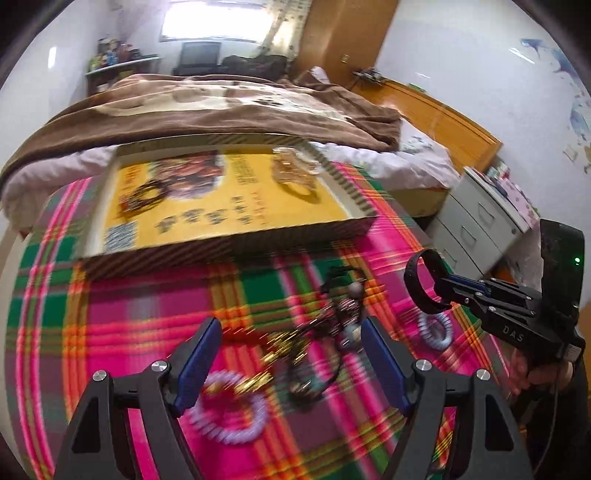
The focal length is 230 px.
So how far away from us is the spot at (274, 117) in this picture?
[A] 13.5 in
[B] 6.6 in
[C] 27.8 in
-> [C]
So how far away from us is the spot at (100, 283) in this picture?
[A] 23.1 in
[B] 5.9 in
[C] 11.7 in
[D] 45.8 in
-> [B]
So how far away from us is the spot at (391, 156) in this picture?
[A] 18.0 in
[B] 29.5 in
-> [B]
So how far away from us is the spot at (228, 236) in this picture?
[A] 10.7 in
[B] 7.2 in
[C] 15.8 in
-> [B]
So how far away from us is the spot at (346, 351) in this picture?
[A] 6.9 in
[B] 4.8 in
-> [A]
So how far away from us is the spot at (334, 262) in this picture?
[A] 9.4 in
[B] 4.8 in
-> [A]
